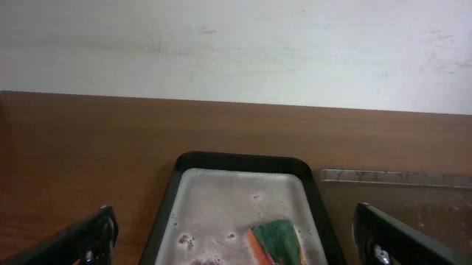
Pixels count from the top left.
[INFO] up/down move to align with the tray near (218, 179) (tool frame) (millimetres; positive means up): -139
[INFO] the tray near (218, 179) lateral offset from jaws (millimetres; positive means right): -26
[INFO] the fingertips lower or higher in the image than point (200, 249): higher
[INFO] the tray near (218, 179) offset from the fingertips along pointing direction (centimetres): 21
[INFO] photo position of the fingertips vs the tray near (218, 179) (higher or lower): lower
